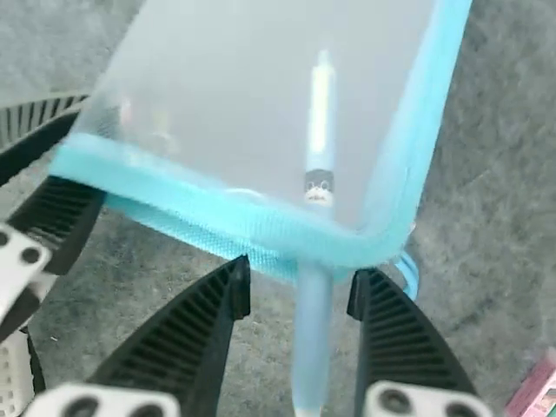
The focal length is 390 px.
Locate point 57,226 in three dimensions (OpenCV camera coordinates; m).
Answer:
(-0.083, 0.006, 0.143)

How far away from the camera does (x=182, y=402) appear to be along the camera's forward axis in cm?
7.7

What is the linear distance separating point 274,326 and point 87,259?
0.438 ft

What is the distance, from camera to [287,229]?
138mm

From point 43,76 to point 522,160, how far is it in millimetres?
304

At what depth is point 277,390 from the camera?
28.0 centimetres

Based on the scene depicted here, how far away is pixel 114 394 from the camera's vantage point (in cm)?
7.3

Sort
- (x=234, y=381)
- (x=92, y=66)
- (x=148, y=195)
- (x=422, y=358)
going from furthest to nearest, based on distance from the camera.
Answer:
1. (x=234, y=381)
2. (x=92, y=66)
3. (x=148, y=195)
4. (x=422, y=358)

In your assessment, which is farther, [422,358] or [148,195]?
[148,195]

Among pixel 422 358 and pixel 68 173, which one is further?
pixel 68 173

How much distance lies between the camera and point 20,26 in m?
0.233

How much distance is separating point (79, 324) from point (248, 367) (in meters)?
0.120

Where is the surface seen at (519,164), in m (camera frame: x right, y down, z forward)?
(0.149, -0.028, 0.252)

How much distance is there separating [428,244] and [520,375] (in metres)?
0.120

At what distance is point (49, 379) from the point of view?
28.0cm

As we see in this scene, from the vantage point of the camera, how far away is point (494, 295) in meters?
0.266

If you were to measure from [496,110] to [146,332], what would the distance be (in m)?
0.243

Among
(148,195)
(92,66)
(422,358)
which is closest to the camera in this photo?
(422,358)

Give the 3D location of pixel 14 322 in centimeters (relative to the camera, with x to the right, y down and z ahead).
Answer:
(-8.8, 3.7, 12.6)

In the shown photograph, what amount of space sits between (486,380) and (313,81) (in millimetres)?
238

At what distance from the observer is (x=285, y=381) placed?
0.914ft

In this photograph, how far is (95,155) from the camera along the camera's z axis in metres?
0.151

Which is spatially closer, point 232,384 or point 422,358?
point 422,358
